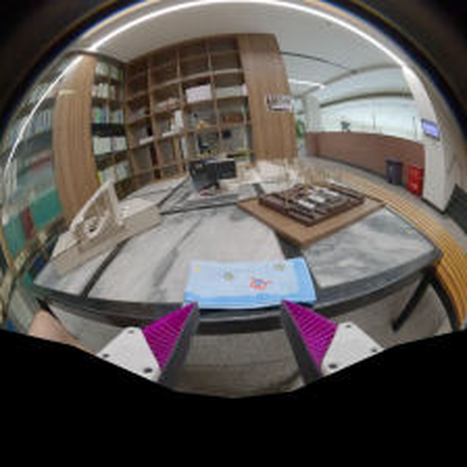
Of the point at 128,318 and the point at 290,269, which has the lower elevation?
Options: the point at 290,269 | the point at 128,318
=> the point at 128,318
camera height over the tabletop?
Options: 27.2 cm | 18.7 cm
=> 27.2 cm
